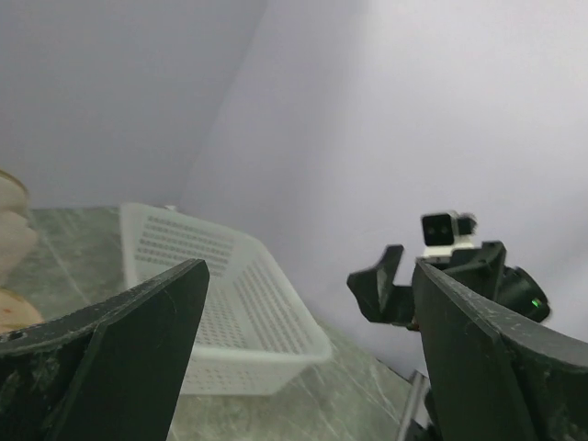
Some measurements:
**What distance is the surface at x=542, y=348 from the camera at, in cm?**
about 6.8 cm

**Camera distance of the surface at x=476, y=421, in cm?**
about 8.5 cm

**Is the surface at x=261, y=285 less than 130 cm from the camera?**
yes

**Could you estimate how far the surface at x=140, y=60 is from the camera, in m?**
about 0.733 m

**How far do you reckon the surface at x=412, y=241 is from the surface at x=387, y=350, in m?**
about 0.245 m

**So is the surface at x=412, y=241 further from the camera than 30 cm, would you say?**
yes

